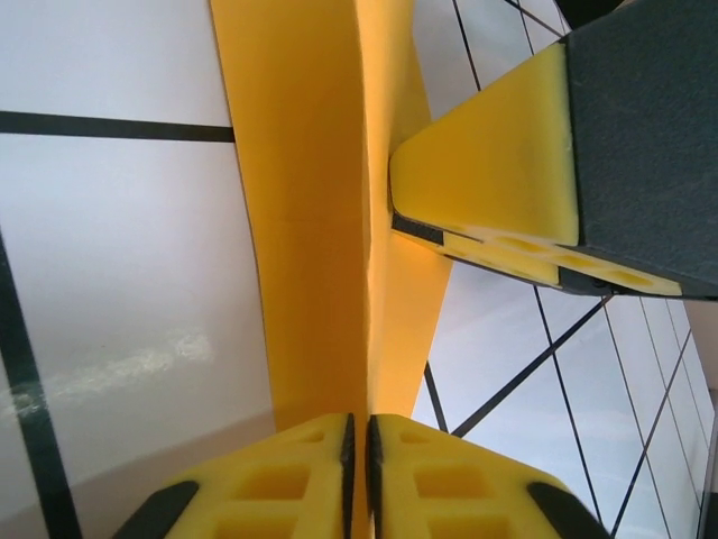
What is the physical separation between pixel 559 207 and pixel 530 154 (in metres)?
0.011

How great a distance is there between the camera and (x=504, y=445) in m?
0.165

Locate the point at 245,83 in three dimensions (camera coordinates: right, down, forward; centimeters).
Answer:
(-2.7, -4.5, 10.5)

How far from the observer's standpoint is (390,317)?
0.424 feet

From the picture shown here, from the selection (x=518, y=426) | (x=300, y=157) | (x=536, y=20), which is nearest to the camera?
(x=300, y=157)

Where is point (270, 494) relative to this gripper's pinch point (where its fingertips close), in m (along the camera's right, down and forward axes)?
(-0.016, 0.003, -0.021)

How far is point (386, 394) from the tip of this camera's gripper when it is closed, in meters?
0.029

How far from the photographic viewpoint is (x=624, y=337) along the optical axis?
1.004ft

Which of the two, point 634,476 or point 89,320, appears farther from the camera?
point 634,476

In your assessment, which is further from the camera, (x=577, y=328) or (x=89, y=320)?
(x=577, y=328)

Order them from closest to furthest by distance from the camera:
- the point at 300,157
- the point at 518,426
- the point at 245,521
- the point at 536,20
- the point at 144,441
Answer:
the point at 245,521, the point at 144,441, the point at 300,157, the point at 518,426, the point at 536,20

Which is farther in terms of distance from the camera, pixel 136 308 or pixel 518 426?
pixel 518 426

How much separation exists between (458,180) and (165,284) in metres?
0.062

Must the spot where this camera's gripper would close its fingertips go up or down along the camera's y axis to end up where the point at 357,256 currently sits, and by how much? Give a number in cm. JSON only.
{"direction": "up", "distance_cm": 3.8}

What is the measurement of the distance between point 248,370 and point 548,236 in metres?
0.066

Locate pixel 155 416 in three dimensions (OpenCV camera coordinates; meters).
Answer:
(-0.037, 0.027, 0.082)

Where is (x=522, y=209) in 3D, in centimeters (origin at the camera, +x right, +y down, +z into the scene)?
(2.9, -1.1, 7.8)

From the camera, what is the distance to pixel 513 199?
0.261 feet

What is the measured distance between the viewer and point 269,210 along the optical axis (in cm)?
10.3

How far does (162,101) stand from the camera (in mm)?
95

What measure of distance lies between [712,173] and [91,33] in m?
0.117

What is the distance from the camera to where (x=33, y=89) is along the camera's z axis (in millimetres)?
78

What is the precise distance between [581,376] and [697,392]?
1.073 ft

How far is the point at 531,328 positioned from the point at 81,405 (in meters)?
0.180

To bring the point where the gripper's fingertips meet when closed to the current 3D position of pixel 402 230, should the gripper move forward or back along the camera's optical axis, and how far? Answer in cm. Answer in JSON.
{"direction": "forward", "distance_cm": 4.1}

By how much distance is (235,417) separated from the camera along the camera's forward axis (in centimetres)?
9.3

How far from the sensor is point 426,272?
15.0cm
